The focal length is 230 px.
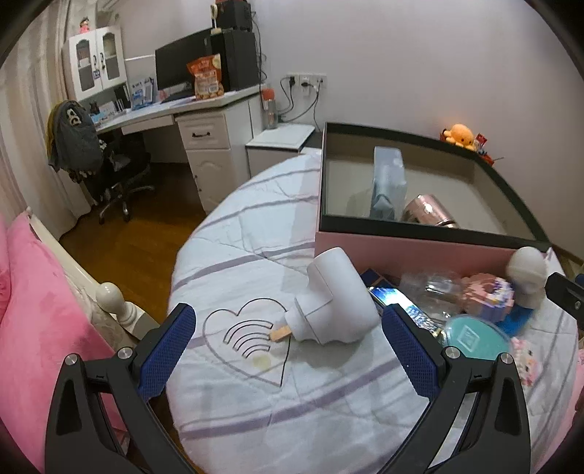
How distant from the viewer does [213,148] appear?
40.24 inches

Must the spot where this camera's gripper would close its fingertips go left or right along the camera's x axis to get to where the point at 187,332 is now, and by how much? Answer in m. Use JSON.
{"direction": "left", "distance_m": 0.047}

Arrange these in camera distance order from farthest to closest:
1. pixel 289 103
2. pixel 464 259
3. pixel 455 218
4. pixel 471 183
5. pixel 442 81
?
1. pixel 289 103
2. pixel 442 81
3. pixel 471 183
4. pixel 455 218
5. pixel 464 259

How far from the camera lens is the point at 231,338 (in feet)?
0.472

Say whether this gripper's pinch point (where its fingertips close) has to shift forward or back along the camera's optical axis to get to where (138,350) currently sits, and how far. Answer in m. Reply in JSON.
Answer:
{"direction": "back", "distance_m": 0.068}

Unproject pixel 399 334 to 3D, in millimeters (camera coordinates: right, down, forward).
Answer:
(50, 42, 85)

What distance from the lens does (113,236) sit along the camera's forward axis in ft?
4.275

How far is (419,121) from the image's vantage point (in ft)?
3.397

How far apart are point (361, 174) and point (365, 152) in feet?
0.216

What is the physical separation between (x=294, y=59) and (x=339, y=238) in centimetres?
137.3

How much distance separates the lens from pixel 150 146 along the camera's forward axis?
185.0 centimetres

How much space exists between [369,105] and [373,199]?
124.9cm

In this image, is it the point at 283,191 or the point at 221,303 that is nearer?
the point at 221,303

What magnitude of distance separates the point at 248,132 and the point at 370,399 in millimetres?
1260

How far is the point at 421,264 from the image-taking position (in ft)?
0.530

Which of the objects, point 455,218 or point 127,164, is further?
point 127,164

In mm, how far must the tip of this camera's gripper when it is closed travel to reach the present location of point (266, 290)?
45

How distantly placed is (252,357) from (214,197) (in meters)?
1.248

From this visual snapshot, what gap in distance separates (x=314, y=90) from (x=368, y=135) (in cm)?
109.5

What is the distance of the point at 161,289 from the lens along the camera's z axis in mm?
1001

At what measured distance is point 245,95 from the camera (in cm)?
99.0

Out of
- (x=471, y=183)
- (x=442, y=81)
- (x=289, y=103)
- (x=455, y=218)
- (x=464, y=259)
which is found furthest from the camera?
(x=289, y=103)

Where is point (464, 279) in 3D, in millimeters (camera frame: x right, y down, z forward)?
(158, 35, 152)

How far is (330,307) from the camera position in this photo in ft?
0.396

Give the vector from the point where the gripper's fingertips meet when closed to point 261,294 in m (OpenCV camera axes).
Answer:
(-0.019, 0.007, 0.039)

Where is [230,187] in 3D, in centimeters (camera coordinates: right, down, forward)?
(-30.7, -28.8, 118.4)

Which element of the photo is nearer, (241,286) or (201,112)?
(241,286)
